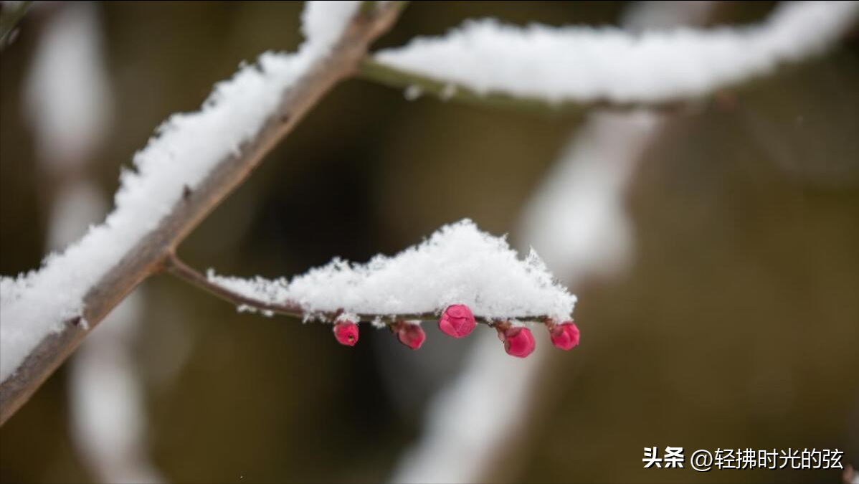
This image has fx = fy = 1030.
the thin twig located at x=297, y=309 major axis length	6.4 centimetres
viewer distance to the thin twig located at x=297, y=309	16.8 centimetres
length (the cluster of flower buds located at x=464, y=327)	3.9 centimetres
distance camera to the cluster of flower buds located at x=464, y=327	15.9 centimetres
